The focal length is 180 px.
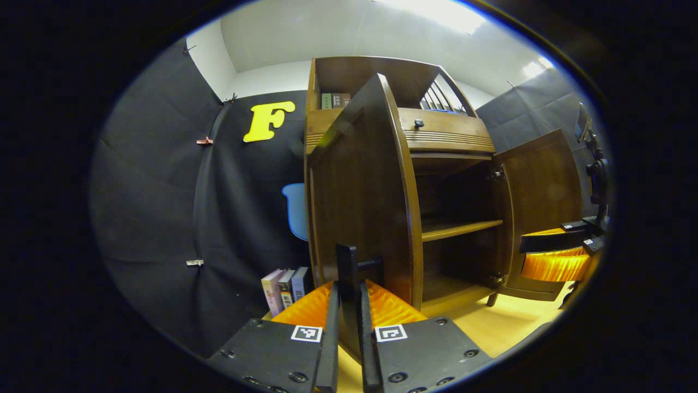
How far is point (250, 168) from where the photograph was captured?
30.30 inches

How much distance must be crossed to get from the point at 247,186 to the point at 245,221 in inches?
7.54

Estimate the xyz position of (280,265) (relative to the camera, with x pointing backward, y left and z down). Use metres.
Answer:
(-0.720, 0.310, 0.356)

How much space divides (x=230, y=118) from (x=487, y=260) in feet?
4.940

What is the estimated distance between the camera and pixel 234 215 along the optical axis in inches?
28.07

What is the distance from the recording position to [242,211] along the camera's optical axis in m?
0.725

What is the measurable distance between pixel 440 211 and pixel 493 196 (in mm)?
303

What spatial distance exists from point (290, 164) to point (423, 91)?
2.795 feet

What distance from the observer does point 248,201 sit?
0.741 m

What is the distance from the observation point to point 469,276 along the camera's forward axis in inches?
19.97

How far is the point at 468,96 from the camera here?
61.70 inches

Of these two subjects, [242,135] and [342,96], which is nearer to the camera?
[342,96]

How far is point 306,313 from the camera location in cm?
8.0

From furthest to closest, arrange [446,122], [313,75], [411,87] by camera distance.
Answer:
[411,87], [313,75], [446,122]

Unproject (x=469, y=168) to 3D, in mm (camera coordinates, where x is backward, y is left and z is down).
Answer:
(-524, -453, -124)

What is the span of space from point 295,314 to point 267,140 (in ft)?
3.078

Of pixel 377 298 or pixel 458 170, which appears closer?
pixel 377 298

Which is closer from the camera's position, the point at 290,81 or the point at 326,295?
the point at 326,295

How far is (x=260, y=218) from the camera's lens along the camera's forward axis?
741 millimetres

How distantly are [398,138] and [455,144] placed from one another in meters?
0.371

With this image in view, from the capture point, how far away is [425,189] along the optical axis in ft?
2.337

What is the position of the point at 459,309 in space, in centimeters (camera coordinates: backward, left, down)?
(-33.2, -33.5, 37.4)

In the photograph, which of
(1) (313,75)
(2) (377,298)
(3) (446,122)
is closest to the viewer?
(2) (377,298)
